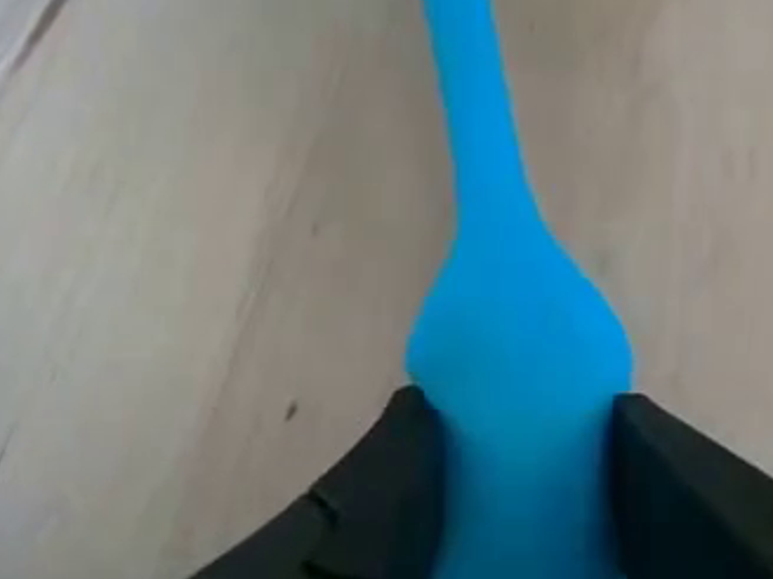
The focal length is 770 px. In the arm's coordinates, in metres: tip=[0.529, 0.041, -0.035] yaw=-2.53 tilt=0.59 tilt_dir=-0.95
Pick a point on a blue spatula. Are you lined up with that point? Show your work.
Blue spatula: at (510, 354)
Where the gripper would land: (531, 433)
Offset right in the picture ~ -0.004 m
Offset up in the picture ~ 0.009 m
Picture right, in the arm's axes = (cos(yaw), sin(yaw)) = (cos(-2.53), sin(-2.53)) = (-0.819, -0.574)
Picture up, in the arm's axes = (-sin(yaw), cos(yaw)) = (0.574, -0.819)
Move = offset right * picture right + offset up * picture up = -0.004 * (-0.819, -0.574) + 0.009 * (0.574, -0.819) = (0.008, -0.005) m
Target = tip + move = (0.529, 0.041) + (0.008, -0.005) = (0.537, 0.036) m
Distance to move = sqrt(0.008**2 + (-0.005)**2) = 0.009 m
Lined up (within 0.02 m)? 0.009 < 0.02, so yes
